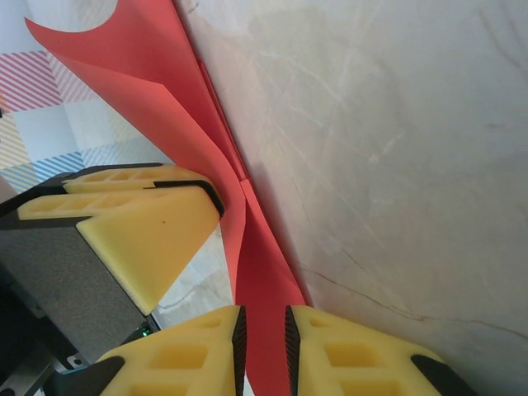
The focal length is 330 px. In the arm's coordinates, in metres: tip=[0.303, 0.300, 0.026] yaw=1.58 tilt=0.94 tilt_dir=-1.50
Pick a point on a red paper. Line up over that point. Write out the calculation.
Red paper: pixel (136, 59)
Going straight down, the gripper lands at: (296, 302)
Offset right in the picture ≈ -0.074 m
Offset up in the picture ≈ 0.065 m
Picture right, in the arm's axes = (cos(yaw), sin(yaw)) = (cos(1.58), sin(1.58)) = (-0.009, 1.000)
Picture up, in the arm's axes = (-sin(yaw), cos(yaw)) = (-1.000, -0.009)
Move = offset right × picture right + offset up × picture up = -0.074 × (-0.009, 1.000) + 0.065 × (-1.000, -0.009) = (-0.064, -0.075) m
New position = tip + move = (0.303, 0.300) + (-0.064, -0.075) = (0.239, 0.225) m
Distance to move = √((-0.064)² + (-0.075)²) = 0.099 m
Lined up to begin with (within 0.02 m)? 0.099 ≥ 0.02, so no
